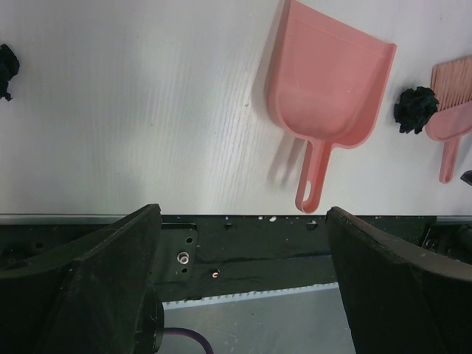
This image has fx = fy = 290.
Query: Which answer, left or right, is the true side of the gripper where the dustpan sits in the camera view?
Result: right
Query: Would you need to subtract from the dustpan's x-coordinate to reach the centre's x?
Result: yes
